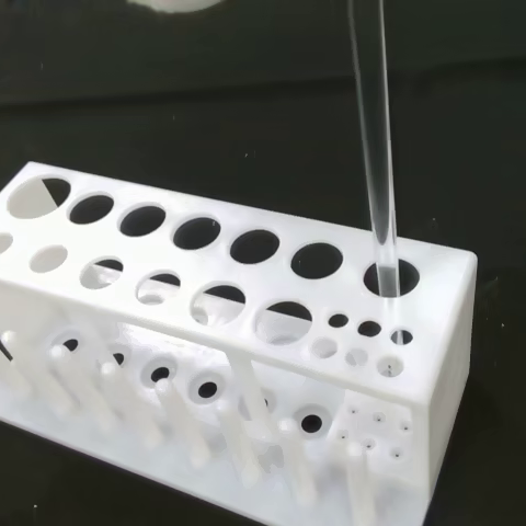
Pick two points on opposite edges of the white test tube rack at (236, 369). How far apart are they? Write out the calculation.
Physical size ≈ 13.1 cm
Edges: (169, 484), (227, 203)
Apparent size = sqrt((227 - 169)^2 + (484 - 203)^2) = 287 px
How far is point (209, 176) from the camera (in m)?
0.45
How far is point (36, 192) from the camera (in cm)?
34.0
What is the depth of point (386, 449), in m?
0.29
